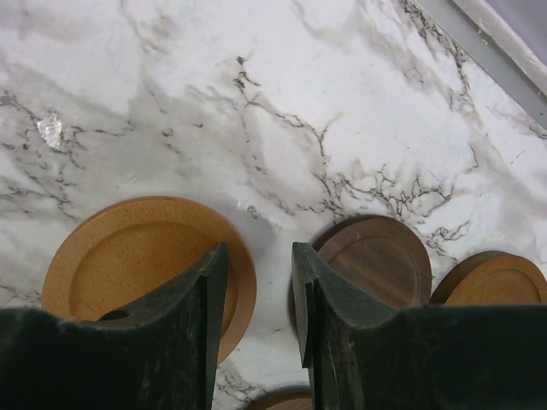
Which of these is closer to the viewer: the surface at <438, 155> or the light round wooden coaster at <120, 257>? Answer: the light round wooden coaster at <120, 257>
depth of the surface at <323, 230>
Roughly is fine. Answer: 7 inches
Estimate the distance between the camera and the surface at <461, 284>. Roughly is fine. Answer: 8 inches
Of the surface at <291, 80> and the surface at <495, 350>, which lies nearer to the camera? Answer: the surface at <495, 350>
